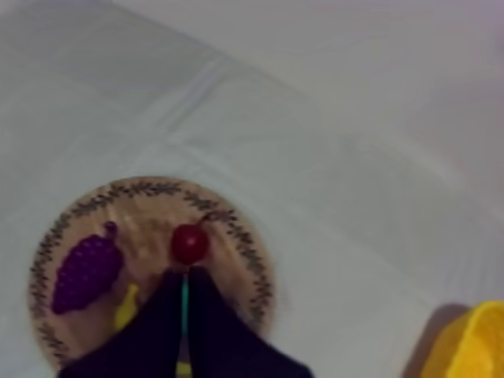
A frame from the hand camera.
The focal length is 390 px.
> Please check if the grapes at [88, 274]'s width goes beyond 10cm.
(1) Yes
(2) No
2
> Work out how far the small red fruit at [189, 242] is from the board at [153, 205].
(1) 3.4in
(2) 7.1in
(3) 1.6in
1
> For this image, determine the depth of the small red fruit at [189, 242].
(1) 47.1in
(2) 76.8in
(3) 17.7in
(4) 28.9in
3
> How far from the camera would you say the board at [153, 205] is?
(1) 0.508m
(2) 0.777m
1
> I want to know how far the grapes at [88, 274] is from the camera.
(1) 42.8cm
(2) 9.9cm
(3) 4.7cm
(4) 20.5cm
1
